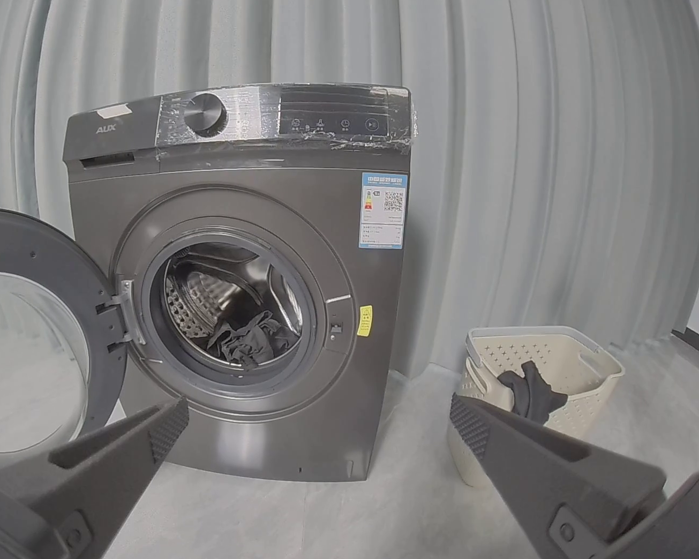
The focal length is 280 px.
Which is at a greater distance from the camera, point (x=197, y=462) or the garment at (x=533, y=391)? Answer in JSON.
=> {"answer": "point (x=197, y=462)"}
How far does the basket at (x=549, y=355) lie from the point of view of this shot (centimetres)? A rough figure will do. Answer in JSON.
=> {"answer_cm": 74}
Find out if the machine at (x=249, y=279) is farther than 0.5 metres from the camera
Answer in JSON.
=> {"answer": true}
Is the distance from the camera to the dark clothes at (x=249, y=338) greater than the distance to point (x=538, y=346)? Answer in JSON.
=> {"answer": false}
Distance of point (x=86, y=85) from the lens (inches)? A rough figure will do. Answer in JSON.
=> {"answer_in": 22}
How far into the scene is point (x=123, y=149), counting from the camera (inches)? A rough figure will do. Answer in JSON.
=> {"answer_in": 12}
